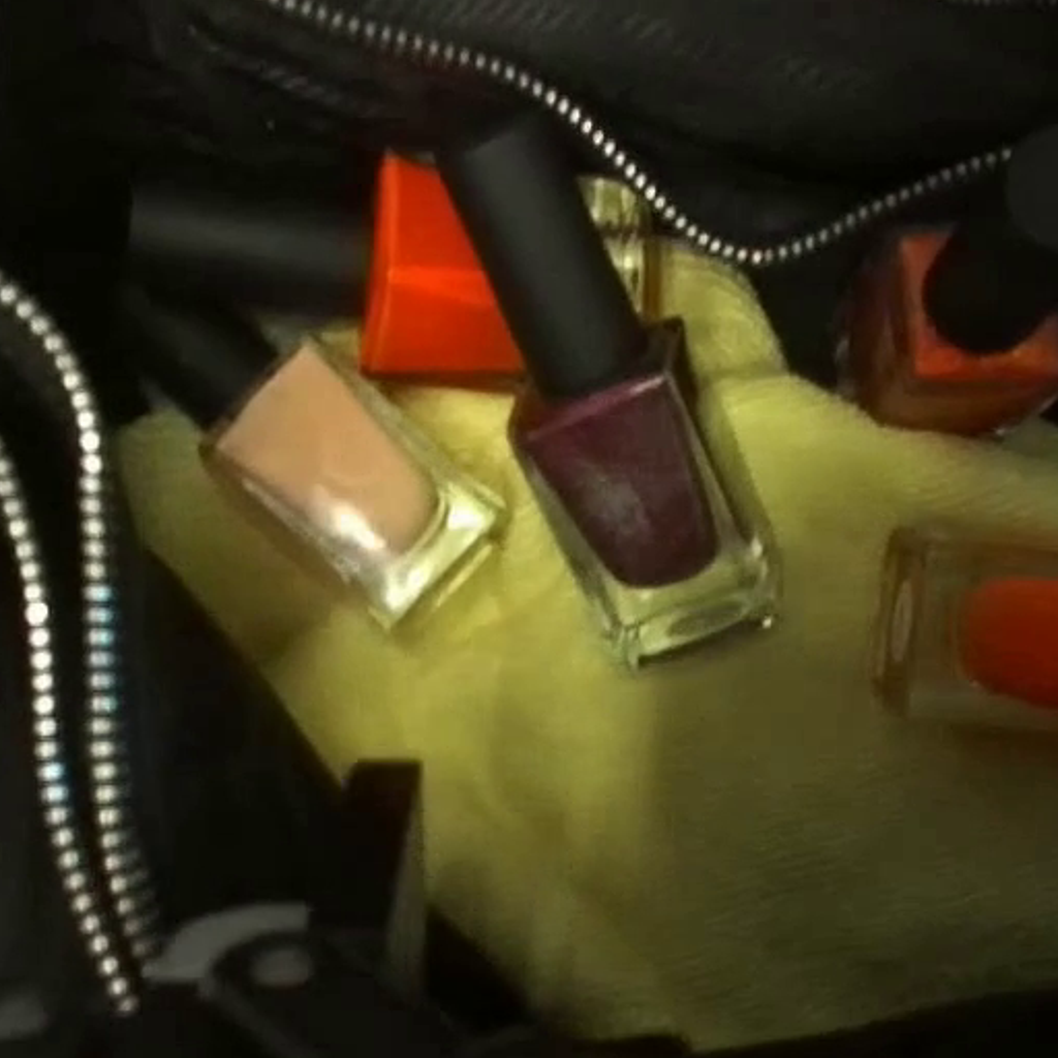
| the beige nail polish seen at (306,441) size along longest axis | 0.065 m |
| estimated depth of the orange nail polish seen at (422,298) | 0.221 m |
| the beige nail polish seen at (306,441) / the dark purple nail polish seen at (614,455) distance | 0.053 m |
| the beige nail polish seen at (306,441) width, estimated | 0.026 m |
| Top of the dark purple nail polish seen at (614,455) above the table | 0.057 m |
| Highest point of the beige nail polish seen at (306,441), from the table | 0.044 m |
